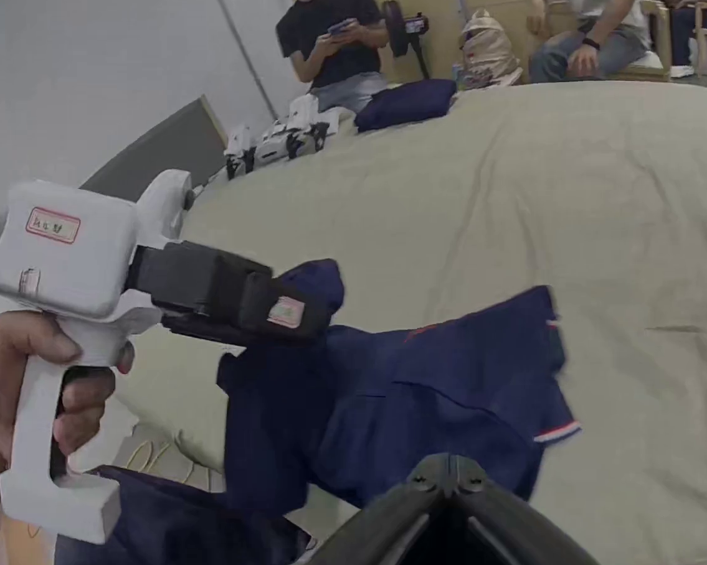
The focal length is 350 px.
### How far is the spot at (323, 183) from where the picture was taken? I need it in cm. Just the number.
85.9

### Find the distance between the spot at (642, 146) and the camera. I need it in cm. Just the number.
44.8

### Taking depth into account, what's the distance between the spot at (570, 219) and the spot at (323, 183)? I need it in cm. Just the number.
60.3

